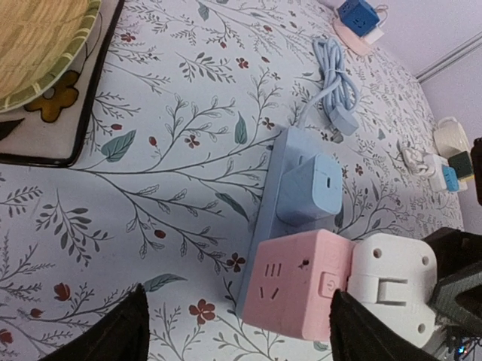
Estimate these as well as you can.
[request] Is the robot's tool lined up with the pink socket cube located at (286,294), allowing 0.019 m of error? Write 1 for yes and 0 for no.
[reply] 0
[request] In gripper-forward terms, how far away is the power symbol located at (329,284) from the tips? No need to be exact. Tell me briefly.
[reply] Still 0.02 m.
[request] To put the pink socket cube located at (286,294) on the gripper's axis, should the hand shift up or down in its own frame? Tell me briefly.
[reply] The gripper should go down.
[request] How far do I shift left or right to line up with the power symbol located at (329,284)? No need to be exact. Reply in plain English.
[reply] 0.05 m right to line up with the power symbol located at (329,284).
